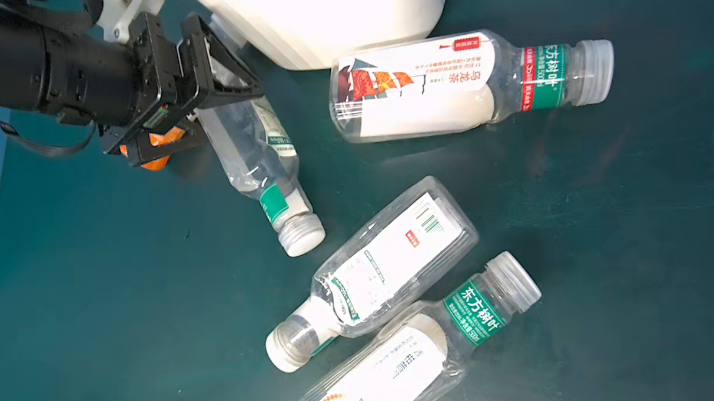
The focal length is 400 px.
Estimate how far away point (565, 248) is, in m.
0.302
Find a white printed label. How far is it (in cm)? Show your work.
Pixel: (421, 231)
Endpoints: (334, 309), (444, 213)
Size in pixels = √((444 − 334)² + (309 − 213)²) = 146 px
Physical size ≈ 11.3 cm
Distance = focal length × physical size ÷ size in pixels = 400 × 11.3 ÷ 146 = 31.0 cm
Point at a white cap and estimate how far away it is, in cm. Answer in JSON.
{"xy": [598, 48], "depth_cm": 27.0}
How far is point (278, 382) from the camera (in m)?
0.390
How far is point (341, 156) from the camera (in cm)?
38.9
